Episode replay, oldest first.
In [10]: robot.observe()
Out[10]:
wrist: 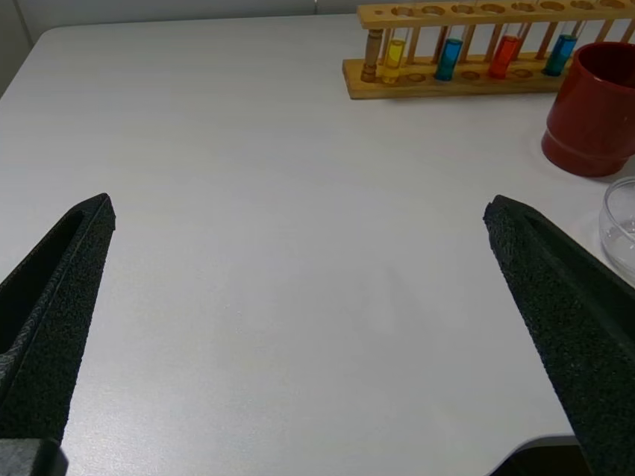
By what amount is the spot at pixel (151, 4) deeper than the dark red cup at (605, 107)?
approximately 23.0 centimeters
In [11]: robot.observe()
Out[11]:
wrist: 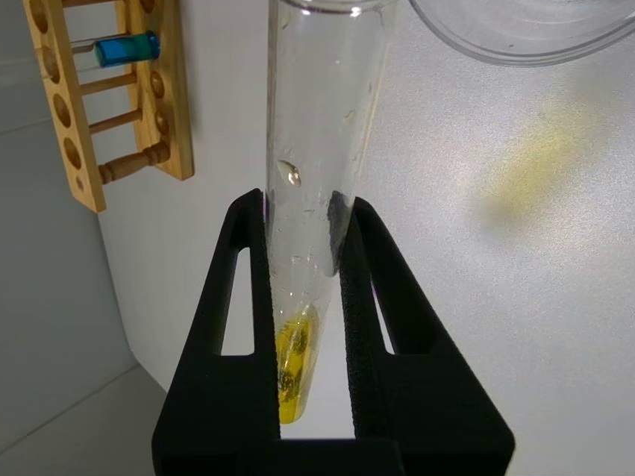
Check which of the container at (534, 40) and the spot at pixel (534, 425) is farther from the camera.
the spot at pixel (534, 425)
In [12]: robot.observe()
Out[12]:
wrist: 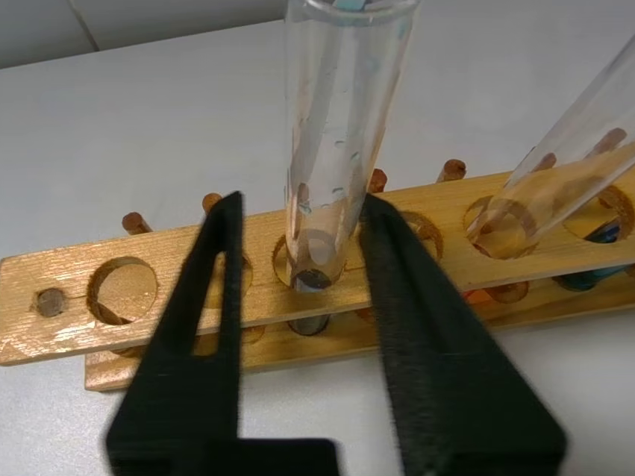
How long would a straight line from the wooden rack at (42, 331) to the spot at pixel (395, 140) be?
approximately 20.4 centimeters
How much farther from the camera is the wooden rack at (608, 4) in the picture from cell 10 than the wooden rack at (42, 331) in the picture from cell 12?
36.1 centimeters
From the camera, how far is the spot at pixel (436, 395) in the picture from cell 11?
approximately 7.7 centimeters
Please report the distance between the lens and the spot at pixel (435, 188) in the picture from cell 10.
approximately 43.0 centimeters
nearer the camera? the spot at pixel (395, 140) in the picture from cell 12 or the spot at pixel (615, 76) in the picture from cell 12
the spot at pixel (615, 76) in the picture from cell 12
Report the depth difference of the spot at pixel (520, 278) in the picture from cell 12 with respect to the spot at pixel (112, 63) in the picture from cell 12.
approximately -14.7 centimeters
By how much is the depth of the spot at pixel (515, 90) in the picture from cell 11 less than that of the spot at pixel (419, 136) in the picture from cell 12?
7.9 centimeters
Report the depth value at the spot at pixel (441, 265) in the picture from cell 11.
approximately 25.7 centimeters
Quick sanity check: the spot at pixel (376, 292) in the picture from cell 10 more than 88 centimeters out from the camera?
no
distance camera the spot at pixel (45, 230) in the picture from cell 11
approximately 54.1 centimeters
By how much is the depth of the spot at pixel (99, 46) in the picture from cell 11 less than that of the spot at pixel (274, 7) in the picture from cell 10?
37.0 centimeters
